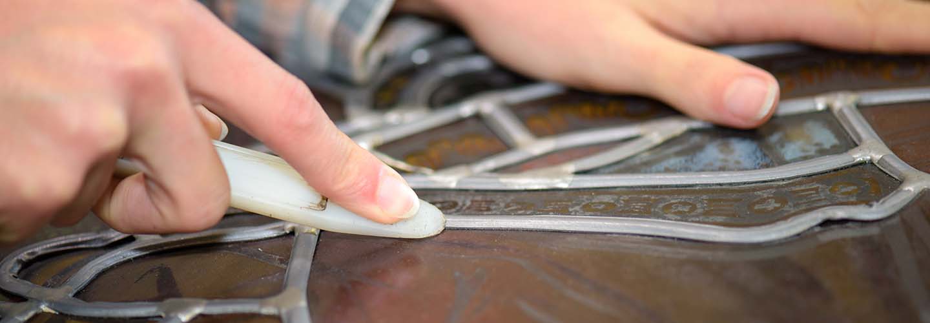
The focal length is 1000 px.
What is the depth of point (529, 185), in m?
0.429
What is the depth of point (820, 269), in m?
0.342
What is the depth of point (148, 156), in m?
0.322
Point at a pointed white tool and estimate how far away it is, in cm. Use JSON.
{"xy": [301, 199], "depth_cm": 36.9}
